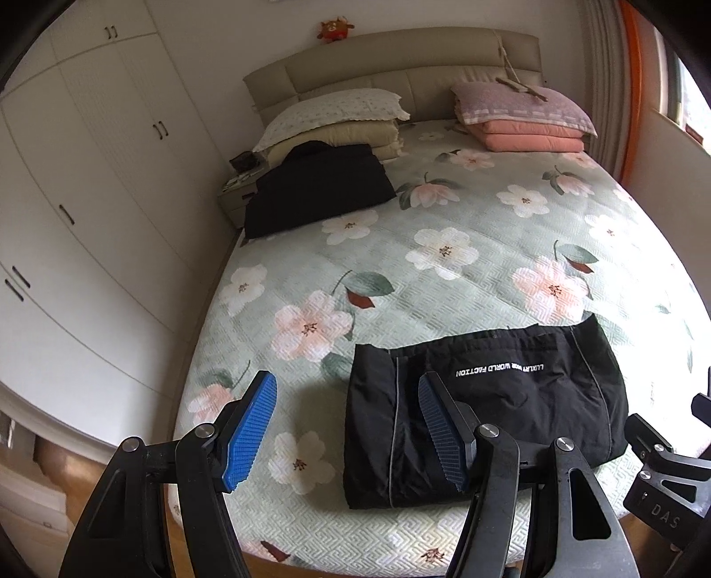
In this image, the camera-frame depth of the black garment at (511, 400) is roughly 31cm.
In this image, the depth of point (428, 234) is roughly 70cm.
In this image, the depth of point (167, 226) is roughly 138cm.
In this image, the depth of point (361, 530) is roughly 32cm.
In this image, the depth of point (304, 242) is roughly 82cm.
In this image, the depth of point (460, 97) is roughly 96cm.
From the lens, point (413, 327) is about 53cm away.
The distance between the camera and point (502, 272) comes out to 56cm.
